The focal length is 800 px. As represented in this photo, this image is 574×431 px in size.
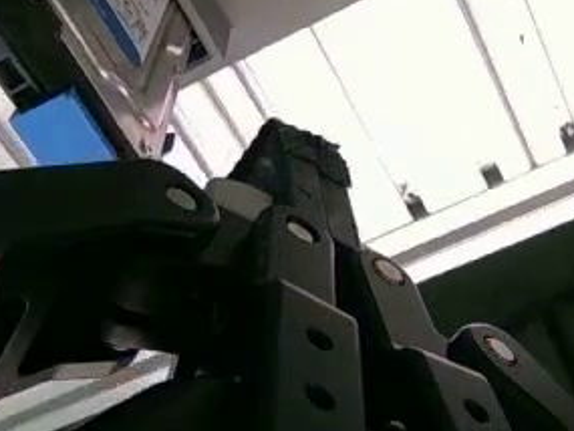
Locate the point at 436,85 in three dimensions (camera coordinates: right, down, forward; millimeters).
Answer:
(68, -60, 375)

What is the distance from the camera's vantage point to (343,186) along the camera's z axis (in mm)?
156

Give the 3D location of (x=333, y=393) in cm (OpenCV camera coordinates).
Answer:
(0.5, 1.9, 8.5)

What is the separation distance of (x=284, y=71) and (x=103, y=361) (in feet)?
0.912

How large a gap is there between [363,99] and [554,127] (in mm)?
93

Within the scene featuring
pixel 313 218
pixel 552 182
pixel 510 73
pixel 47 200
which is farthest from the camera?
pixel 552 182

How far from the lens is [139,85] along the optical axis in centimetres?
23.6

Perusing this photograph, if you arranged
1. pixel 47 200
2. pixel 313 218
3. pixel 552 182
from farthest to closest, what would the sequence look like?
1. pixel 552 182
2. pixel 313 218
3. pixel 47 200

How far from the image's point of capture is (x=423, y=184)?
0.402 m

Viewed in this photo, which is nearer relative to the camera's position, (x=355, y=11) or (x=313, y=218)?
(x=313, y=218)

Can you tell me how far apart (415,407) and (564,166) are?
32.5 centimetres

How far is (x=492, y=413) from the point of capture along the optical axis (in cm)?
9.7

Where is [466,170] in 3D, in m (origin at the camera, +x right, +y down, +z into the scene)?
(0.087, -0.022, 0.398)

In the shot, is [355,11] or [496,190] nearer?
[355,11]

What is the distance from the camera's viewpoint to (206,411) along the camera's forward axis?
0.275 feet

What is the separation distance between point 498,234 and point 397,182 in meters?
0.061

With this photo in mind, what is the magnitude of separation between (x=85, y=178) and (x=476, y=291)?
1.389 m

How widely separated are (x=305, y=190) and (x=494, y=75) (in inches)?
10.10

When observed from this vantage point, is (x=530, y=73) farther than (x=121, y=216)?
Yes

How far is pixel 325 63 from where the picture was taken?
36.8cm

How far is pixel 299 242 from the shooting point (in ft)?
0.391

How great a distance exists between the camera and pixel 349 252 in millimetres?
130

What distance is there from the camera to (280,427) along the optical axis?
0.248ft
